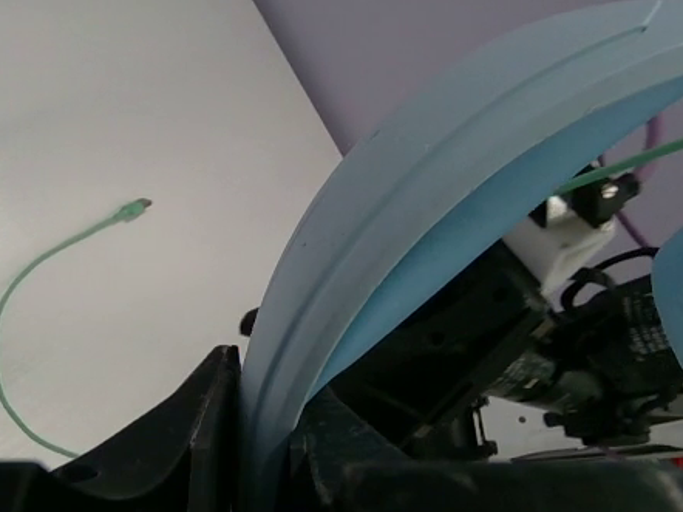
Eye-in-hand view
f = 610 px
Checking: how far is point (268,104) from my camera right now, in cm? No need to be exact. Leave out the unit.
77
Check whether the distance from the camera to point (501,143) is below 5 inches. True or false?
True.
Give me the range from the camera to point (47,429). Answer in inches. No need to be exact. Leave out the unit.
16
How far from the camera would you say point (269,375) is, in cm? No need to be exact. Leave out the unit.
10
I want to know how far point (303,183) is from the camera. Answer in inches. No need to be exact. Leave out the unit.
30
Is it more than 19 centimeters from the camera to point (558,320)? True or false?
True.
